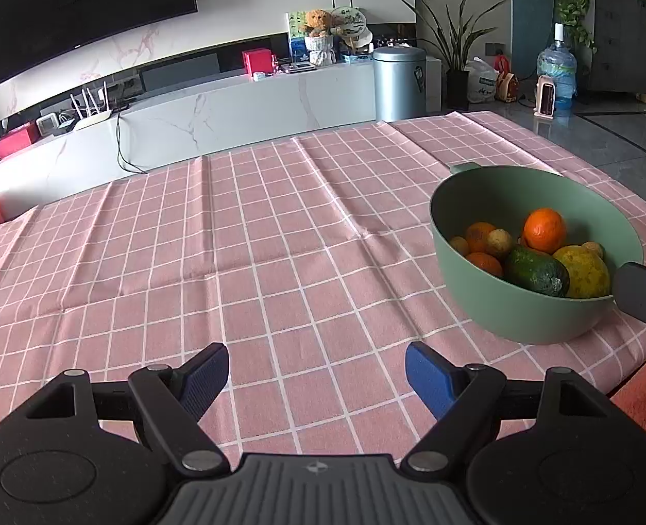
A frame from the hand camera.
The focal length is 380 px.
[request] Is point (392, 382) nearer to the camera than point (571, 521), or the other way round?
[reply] Point (571, 521), I think.
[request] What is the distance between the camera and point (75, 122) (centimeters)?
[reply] About 154.0 cm.
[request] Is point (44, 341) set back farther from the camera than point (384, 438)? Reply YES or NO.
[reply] YES
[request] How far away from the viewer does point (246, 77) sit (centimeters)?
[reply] Roughly 169.8 cm.
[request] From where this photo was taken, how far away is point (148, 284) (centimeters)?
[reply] Its depth is about 38.3 cm.
